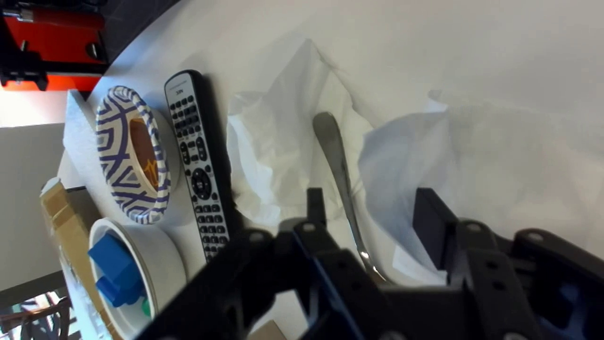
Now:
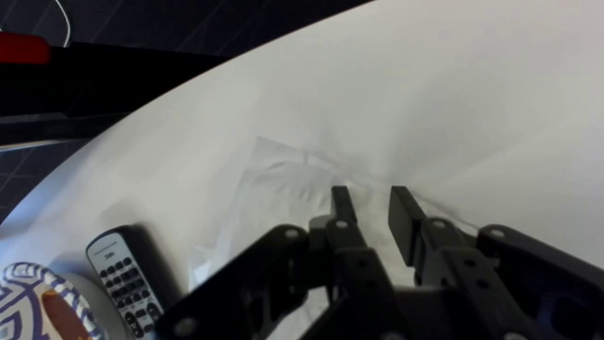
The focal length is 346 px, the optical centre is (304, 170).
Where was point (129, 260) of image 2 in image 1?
[192, 98]
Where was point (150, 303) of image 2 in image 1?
[199, 137]
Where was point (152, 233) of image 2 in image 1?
[214, 85]
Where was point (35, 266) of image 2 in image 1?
[128, 89]
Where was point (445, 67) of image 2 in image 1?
out of view
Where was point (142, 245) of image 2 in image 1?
[205, 91]
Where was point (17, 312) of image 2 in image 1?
[112, 128]
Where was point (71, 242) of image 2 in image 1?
[157, 83]
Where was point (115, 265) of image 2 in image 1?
[181, 101]
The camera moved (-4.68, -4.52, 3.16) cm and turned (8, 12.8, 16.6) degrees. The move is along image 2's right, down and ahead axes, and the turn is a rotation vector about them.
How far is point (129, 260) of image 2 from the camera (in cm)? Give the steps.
In image 1: (192, 98)
Lens distortion: small
Corrected for the turn = (192, 98) rotated by (-8, -12.8, -16.6) degrees = (90, 192)
Disparity in y = 192 - 260 = -68 px
Pixels from centre = 192 - 170 = 22 px
Depth = (focal length * move down - pixels from centre * move ahead) / disparity = (346 * (-4.52) - 22 * 3.16) / (-68) = (-1563.92 - 69.52) / (-68) = -1633.44 / (-68) = 24.0 cm
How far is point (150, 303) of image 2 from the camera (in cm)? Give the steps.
In image 1: (199, 137)
Lens distortion: small
Corrected for the turn = (199, 137) rotated by (-8, -12.8, -16.6) degrees = (109, 231)
Disparity in y = 231 - 303 = -72 px
Pixels from centre = 231 - 170 = 61 px
Depth = (focal length * move down - pixels from centre * move ahead) / disparity = (346 * (-4.52) - 61 * 3.16) / (-72) = (-1563.92 - 192.76) / (-72) = -1756.68 / (-72) = 24.4 cm
